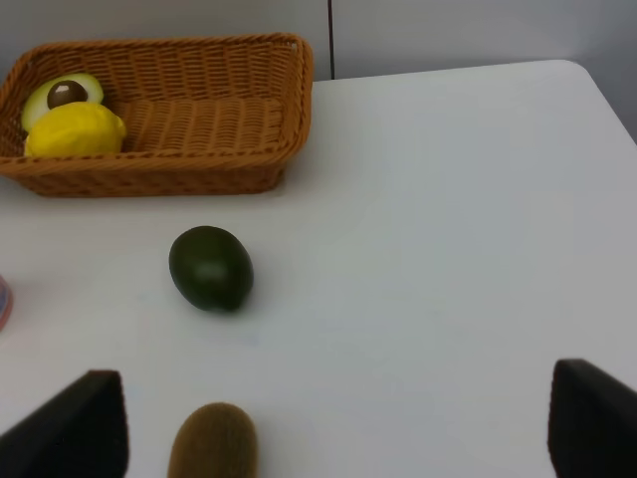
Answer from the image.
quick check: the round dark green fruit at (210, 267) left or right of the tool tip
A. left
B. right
A. left

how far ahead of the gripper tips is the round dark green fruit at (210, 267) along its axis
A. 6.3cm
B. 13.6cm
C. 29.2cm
C. 29.2cm

